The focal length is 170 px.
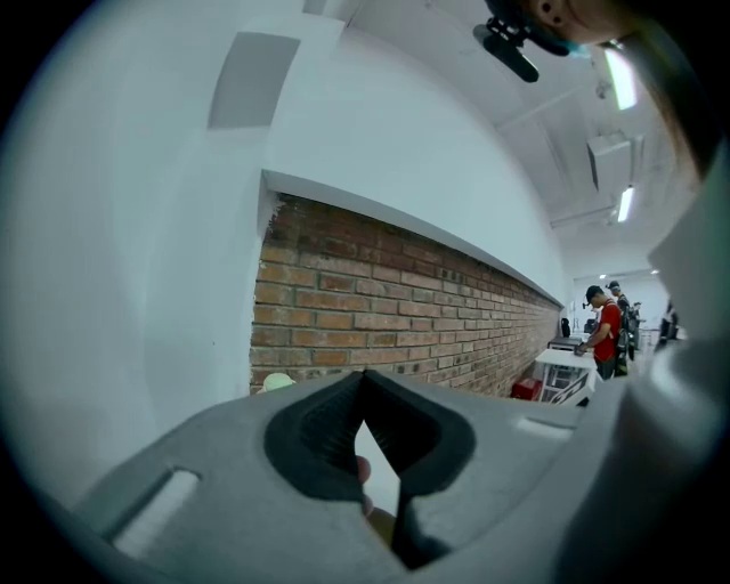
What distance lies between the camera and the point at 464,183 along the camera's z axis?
63.1 cm

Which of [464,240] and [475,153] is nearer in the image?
[464,240]

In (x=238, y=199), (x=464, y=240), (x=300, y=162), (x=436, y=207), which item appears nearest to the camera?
(x=238, y=199)

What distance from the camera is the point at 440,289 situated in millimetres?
735

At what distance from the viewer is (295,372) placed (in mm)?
455

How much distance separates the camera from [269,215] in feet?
1.45

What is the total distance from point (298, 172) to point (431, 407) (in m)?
0.46

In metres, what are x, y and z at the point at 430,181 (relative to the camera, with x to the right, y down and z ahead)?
(0.229, -0.377, 0.523)

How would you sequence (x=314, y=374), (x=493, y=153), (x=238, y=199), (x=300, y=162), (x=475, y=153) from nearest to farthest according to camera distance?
(x=238, y=199) → (x=300, y=162) → (x=314, y=374) → (x=475, y=153) → (x=493, y=153)

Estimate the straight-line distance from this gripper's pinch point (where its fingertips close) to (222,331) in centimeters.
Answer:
30.8

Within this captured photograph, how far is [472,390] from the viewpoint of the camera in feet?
2.76

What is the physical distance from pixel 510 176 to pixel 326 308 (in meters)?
1.75

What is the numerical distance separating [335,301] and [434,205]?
45.3 cm

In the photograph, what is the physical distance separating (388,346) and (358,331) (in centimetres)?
13.2

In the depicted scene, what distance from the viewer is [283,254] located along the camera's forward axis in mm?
463

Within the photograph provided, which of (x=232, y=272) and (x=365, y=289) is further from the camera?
(x=365, y=289)

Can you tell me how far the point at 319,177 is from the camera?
0.36 m

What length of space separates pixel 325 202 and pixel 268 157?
0.19 m

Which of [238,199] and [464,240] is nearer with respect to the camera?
[238,199]

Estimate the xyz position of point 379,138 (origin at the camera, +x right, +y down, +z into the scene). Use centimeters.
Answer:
(4.4, -47.1, 43.3)

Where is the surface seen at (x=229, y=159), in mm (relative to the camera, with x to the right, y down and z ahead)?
(-261, -253, 233)

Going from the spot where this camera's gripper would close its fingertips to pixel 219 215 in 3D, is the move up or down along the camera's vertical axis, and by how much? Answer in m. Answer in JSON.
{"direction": "up", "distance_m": 0.183}

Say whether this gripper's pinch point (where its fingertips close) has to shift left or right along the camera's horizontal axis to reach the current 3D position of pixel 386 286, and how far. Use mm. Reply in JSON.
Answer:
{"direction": "right", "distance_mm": 67}

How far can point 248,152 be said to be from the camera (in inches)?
9.73

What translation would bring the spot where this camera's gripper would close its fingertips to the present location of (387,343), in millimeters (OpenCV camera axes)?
(71, 140, 486)

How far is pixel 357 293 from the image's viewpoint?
1.831ft

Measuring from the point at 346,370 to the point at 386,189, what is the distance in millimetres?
557
